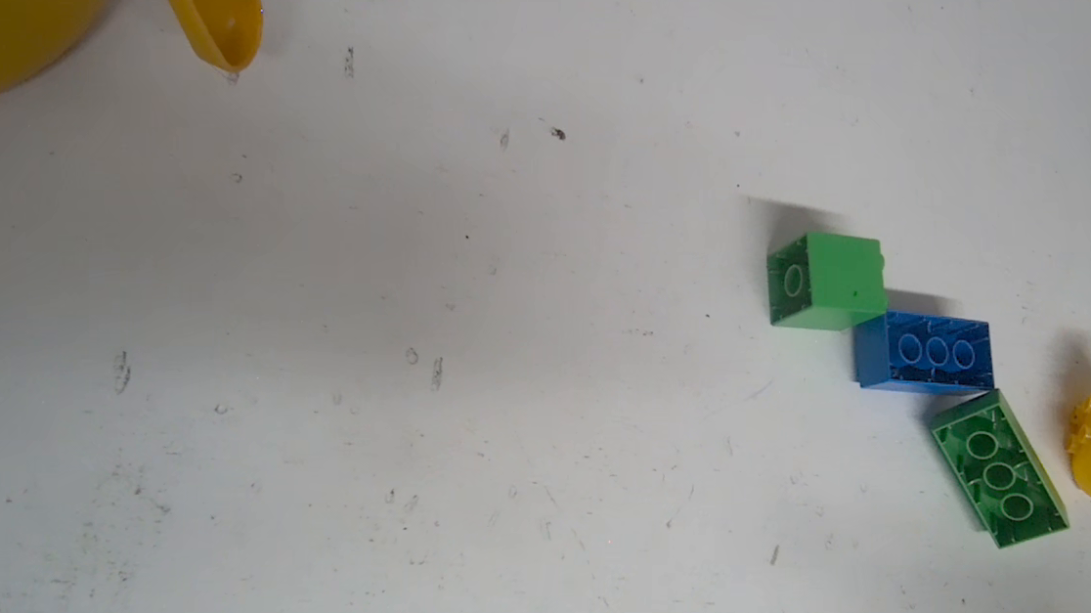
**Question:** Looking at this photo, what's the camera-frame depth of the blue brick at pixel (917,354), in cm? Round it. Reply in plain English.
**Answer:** The z-distance from the camera to the blue brick at pixel (917,354) is 30 centimetres.

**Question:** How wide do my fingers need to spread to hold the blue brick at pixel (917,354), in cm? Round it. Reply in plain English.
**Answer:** The span of the blue brick at pixel (917,354) from edge to edge is 3 centimetres.

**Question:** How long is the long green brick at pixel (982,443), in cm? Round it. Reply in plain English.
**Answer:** The actual length of the long green brick at pixel (982,443) is close to 7 centimetres.

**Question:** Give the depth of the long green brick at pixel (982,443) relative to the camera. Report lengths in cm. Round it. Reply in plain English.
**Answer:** Looking through the camera, the long green brick at pixel (982,443) is about 31 centimetres away.

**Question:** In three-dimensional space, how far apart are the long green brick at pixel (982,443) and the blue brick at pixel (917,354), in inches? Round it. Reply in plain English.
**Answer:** Going straight from the long green brick at pixel (982,443) to the blue brick at pixel (917,354) covers 2 inches.

